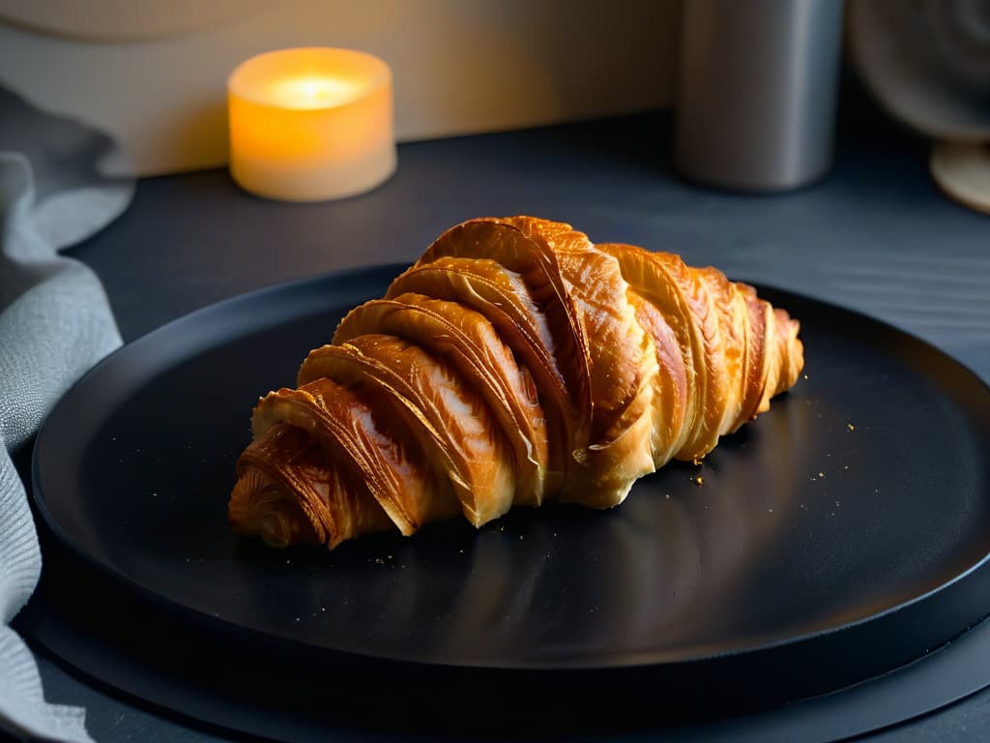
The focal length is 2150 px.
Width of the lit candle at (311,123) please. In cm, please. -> 6.4 cm wide.
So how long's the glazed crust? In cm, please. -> It's 16.3 cm long.
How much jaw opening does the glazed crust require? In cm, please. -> Around 8.3 cm, I'd say.
